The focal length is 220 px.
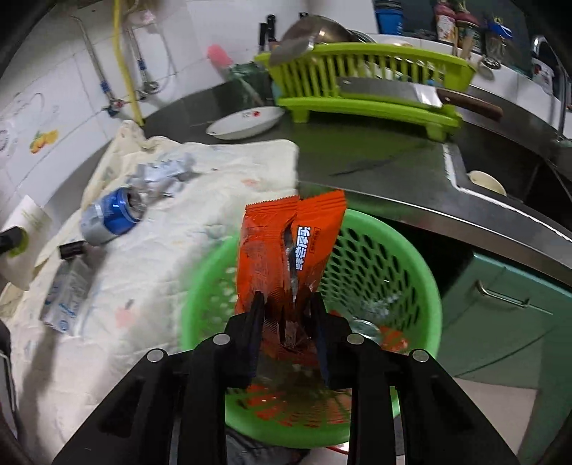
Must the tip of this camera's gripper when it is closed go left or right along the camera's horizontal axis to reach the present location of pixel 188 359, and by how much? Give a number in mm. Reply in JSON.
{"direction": "left", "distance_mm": 39}

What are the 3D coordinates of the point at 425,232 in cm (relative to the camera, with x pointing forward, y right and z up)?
(24.6, 18.4, 1.4)

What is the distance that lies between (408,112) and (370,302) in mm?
334

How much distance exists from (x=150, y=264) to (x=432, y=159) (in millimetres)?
425

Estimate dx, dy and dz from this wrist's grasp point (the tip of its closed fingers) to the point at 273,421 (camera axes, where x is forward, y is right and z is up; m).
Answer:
(0.019, -0.011, -0.122)

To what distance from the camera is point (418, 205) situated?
22.0 centimetres

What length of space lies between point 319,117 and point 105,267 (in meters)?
0.52

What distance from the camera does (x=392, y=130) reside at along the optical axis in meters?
0.36

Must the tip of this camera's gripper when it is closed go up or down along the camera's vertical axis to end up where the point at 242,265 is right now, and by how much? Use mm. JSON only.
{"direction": "up", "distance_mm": 23}

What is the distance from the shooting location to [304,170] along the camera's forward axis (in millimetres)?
304

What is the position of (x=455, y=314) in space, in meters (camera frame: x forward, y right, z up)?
(0.300, 0.316, -0.132)

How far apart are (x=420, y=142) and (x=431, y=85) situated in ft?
0.38

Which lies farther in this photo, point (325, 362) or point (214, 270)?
point (214, 270)

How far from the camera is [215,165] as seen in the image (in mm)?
345

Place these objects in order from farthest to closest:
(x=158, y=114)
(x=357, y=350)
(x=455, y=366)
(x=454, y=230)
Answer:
(x=158, y=114) > (x=455, y=366) > (x=454, y=230) > (x=357, y=350)

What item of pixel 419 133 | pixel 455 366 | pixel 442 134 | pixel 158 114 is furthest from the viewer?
pixel 158 114

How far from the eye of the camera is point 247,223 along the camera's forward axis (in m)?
0.13

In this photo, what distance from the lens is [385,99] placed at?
0.978 ft

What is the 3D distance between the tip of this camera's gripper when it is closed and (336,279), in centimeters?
24.6

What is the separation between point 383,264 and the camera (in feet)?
0.85

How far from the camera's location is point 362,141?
1.108ft

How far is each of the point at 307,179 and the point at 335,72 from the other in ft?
0.80

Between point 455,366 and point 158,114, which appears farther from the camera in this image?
point 158,114

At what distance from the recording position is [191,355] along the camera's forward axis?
0.243ft

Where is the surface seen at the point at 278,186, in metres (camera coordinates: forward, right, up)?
(0.282, -0.008, 0.075)

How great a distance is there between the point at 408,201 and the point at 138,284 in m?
0.33
